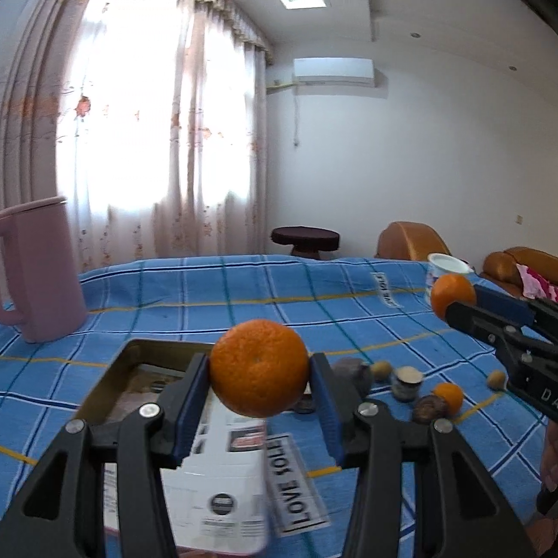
range to the white mug at (441, 264): 17in.
farther from camera (the small orange at (260, 359) vs the pink jug at (43, 283)): The pink jug.
